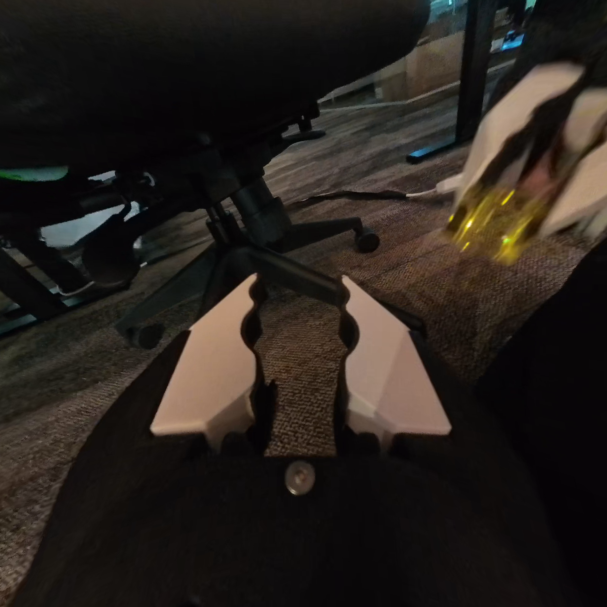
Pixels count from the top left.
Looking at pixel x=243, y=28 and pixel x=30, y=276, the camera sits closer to pixel x=243, y=28.
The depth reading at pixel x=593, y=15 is 14.2 centimetres.
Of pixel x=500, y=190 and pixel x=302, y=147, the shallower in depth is pixel x=500, y=190.
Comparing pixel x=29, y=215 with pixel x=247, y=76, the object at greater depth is pixel x=29, y=215.
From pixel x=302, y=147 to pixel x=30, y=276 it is 198.1 centimetres.
